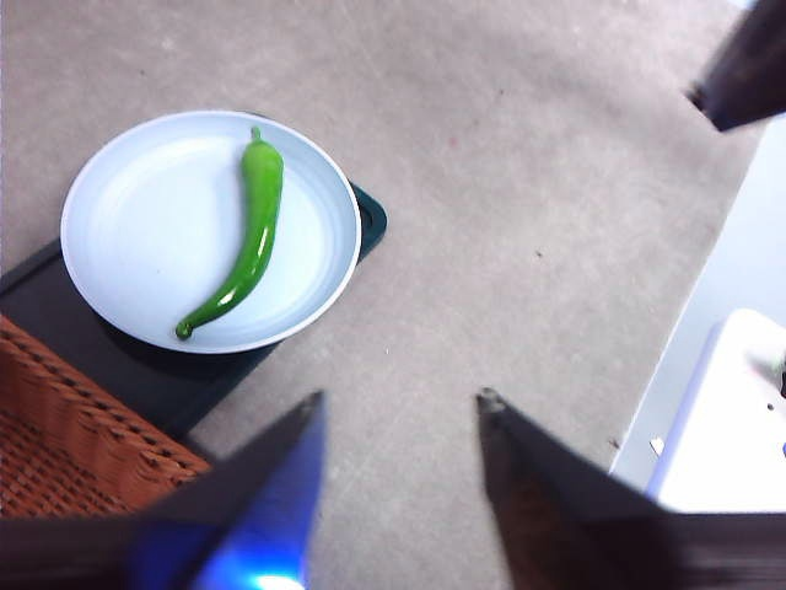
- Would the green pepper at (260, 165) be in the half of this photo touching the neighbouring image if the neighbour went on the left? Format: JSON
- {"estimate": "yes"}
- If the left and right halves of the photo were swapped, would the part of the wicker basket at (80, 455) end up in the right half? Format: JSON
- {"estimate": "yes"}
- If a grasp were aimed at the exact centre of this view, on which side of the green pepper at (260, 165) would the gripper close, left or right? Format: JSON
- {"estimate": "right"}
